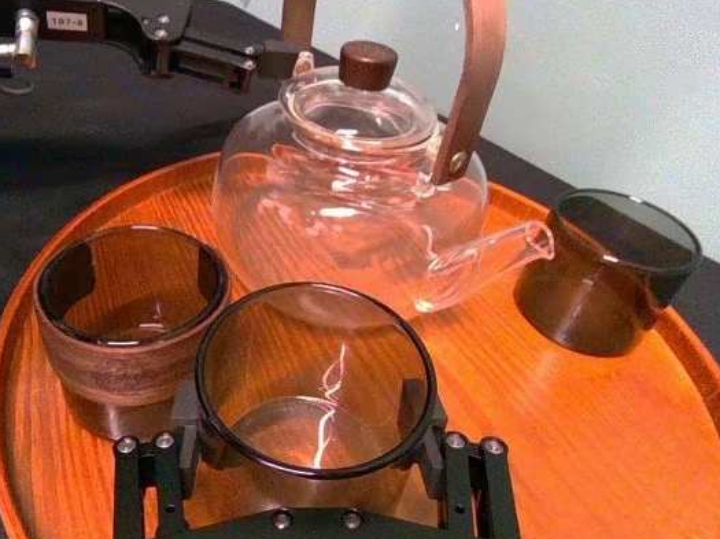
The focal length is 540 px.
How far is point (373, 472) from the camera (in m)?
0.15
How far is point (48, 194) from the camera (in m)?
0.35
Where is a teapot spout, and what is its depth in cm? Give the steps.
Position in the image: (462, 269)
Edges: (418, 292), (550, 230)
Apparent span = sqrt((550 - 418)^2 + (292 - 230)^2) = 146 px
Real span ≈ 6.3 cm
Distance = focal length * real span / apparent span = 540 * 6.3 / 146 = 23.3 cm
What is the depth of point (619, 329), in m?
0.26
